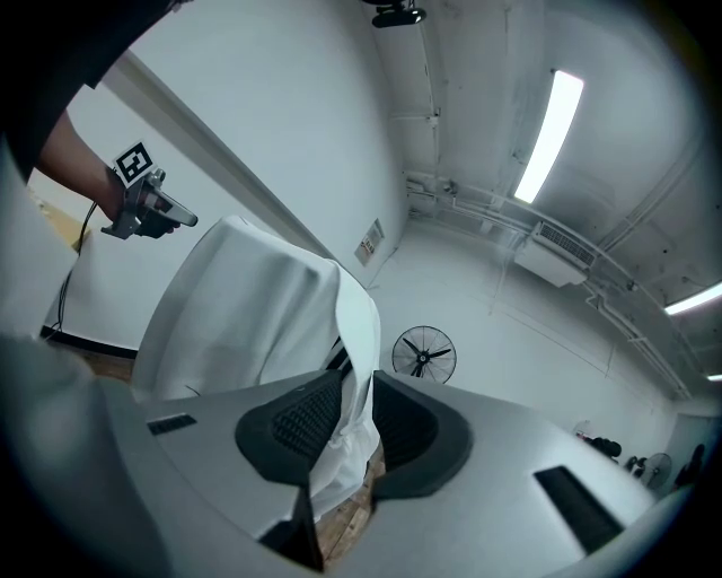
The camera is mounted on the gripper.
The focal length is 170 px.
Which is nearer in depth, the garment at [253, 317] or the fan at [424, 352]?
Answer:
the garment
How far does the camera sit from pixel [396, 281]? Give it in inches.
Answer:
105.3 inches
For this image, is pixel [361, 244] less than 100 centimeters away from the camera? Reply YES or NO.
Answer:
NO
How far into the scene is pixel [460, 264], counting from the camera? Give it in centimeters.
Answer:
241.7 centimeters
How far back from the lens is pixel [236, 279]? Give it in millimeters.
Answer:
128 millimeters
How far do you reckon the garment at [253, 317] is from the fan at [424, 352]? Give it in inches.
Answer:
86.6 inches
